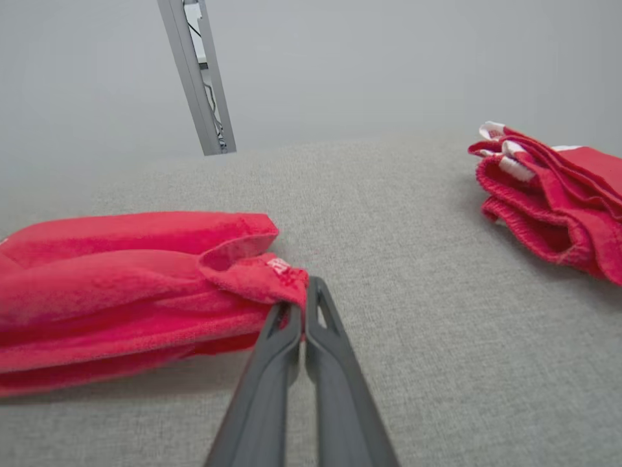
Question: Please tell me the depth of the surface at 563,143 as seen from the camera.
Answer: 721mm

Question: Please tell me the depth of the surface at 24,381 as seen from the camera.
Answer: 127mm

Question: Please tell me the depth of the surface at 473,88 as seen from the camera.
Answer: 637mm

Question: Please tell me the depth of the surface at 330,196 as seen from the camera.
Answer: 259mm

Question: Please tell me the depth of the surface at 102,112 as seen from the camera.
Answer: 580mm

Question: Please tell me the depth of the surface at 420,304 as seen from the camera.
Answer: 167mm

